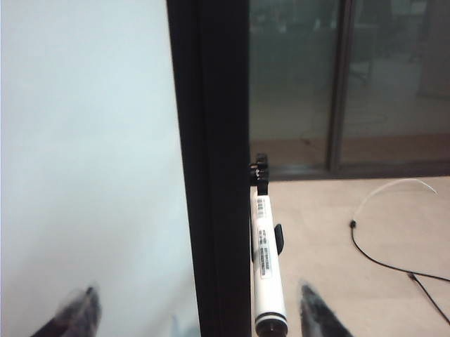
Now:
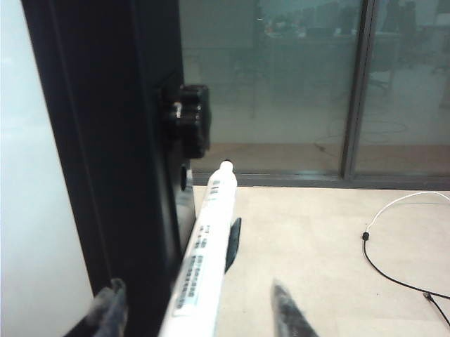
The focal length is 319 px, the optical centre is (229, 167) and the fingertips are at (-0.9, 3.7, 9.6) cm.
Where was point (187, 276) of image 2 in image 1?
[261, 259]
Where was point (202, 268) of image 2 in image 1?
[268, 254]
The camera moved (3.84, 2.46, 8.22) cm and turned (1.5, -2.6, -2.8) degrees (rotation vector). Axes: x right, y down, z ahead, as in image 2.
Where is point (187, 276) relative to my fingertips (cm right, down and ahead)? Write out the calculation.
In image 1: (261, 259)
Lens distortion: small
Corrected for the turn = (261, 259) rotated by (-1.5, 2.6, 2.8) degrees = (271, 270)
Parallax in x = 271 - 187 = 84 px
Pixels from centre = 271 - 229 = 42 px
Depth = (focal length * move right - pixels from centre * move ahead) / parallax = (319 * 3.84 - 42 * 8.22) / 84 = (1224.96 - 345.24) / 84 = 879.72 / 84 = 10.5 cm
Right of the camera = (x - centre x) * depth / focal length = (187 - 229) * 10.5 / 319 = -1.4 cm
Down from the camera = (y - centre y) * depth / focal length = (276 - 167) * 10.5 / 319 = 3.6 cm
From the fingertips = (right, down, depth) - fingertips = (-1.4, 3.6, 10.5) - (-0.9, 3.7, 9.6) = (-0.5, -0.1, 0.9) cm
Between the fingers? maybe
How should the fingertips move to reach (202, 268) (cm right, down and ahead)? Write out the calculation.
In image 1: (268, 254)
Lens distortion: small
Corrected for the turn = (268, 254) rotated by (-1.5, 2.6, 2.8) degrees = (279, 266)
Parallax in x = 279 - 202 = 77 px
Pixels from centre = 279 - 229 = 50 px
Depth = (focal length * move right - pixels from centre * move ahead) / parallax = (319 * 3.84 - 50 * 8.22) / 77 = (1224.96 - 411) / 77 = 813.96 / 77 = 10.6 cm
Right of the camera = (x - centre x) * depth / focal length = (202 - 229) * 10.6 / 319 = -0.9 cm
Down from the camera = (y - centre y) * depth / focal length = (268 - 167) * 10.6 / 319 = 3.4 cm
From the fingertips = (right, down, depth) - fingertips = (-0.9, 3.4, 10.6) - (-0.9, 3.7, 9.6) = (0.0, -0.3, 1.0) cm
Between the fingers? maybe
